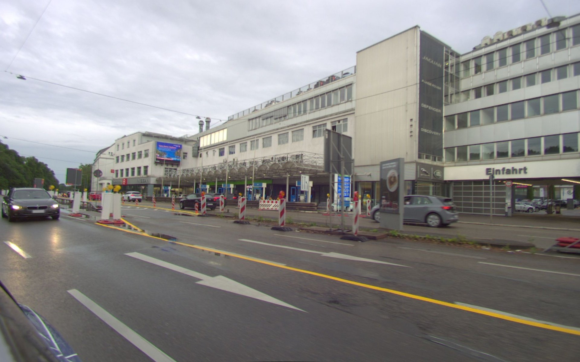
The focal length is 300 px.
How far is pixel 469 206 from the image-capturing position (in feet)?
44.4

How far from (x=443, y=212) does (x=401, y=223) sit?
4.75 metres

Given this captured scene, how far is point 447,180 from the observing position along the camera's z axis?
33.3 metres

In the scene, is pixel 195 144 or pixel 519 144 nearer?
pixel 519 144

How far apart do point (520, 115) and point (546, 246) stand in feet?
99.5

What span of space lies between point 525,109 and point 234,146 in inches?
1825

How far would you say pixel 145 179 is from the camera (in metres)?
71.0

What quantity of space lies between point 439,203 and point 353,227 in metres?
5.67

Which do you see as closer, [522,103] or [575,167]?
[575,167]

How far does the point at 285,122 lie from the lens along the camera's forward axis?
48146 mm

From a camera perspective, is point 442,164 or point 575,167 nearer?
point 575,167

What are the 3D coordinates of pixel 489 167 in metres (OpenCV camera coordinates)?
(20.11, -1.15, 29.71)

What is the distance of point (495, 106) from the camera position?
2998cm

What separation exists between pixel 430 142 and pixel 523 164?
8.28 meters

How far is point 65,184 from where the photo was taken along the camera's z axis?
1147 inches

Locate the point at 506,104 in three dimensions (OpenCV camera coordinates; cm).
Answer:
(2183, -725, 2973)

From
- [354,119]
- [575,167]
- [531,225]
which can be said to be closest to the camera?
[531,225]

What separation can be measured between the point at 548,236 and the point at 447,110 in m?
25.7

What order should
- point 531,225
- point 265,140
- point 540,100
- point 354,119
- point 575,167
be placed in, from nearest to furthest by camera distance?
point 531,225, point 575,167, point 540,100, point 354,119, point 265,140

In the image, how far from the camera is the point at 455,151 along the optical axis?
35532 mm

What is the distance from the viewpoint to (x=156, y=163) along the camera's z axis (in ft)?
232

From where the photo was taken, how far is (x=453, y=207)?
13.7 m

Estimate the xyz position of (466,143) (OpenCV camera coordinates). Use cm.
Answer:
(1908, -377, 3175)
